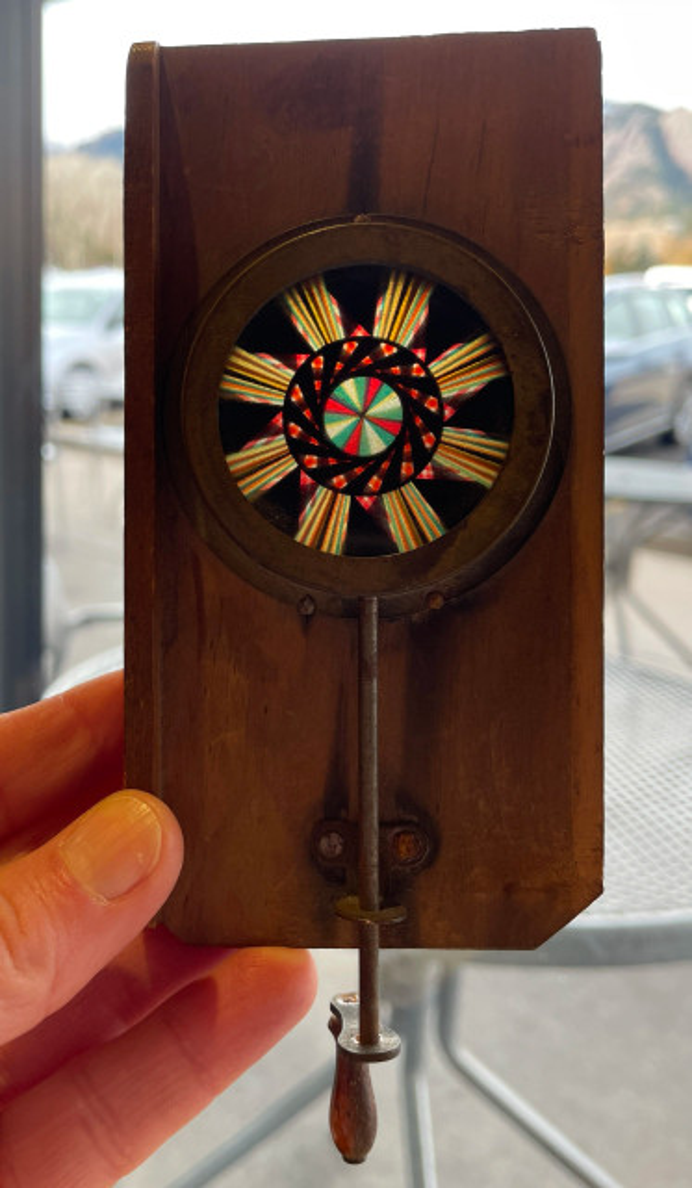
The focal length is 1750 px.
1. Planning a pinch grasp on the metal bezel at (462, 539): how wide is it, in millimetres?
79 millimetres.
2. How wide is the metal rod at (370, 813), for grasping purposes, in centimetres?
0.4 centimetres.
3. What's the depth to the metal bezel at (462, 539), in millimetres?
345 millimetres.
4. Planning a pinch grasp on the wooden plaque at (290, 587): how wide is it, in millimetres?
93 millimetres.
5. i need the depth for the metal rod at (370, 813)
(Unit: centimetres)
34.0 centimetres.
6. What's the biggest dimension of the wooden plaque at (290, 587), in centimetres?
17.9 centimetres.
